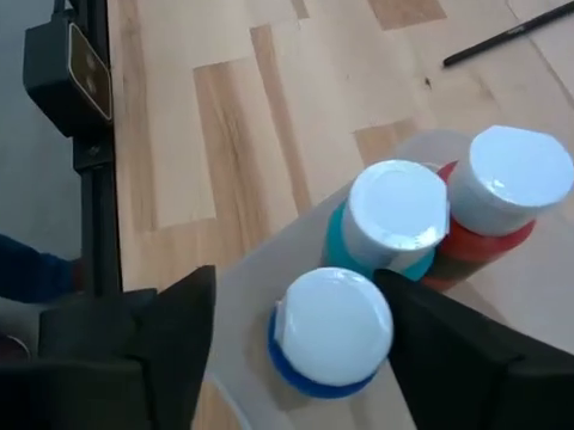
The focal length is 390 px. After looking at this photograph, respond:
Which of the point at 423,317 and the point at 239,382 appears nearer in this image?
the point at 423,317

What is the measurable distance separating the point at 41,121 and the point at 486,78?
1447 millimetres

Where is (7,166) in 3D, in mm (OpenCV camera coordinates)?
(-920, -160, 1218)

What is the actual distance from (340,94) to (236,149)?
7.5 cm

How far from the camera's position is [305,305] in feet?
0.28

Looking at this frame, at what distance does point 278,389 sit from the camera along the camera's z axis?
17.9 centimetres

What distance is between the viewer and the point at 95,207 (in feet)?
0.71

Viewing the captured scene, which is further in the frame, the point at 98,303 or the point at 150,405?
the point at 98,303

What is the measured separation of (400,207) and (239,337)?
0.12 m

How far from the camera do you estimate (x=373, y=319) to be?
8.5cm

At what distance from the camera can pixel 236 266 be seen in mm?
202

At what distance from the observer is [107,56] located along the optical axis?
26.3 centimetres

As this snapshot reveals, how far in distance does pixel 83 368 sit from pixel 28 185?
4.616 feet

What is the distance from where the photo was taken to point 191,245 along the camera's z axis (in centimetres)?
20.7

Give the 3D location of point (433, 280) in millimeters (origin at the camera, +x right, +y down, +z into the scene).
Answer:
(57, 25, 156)

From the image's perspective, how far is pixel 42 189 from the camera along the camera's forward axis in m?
1.18

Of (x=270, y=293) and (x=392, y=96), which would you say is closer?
(x=270, y=293)
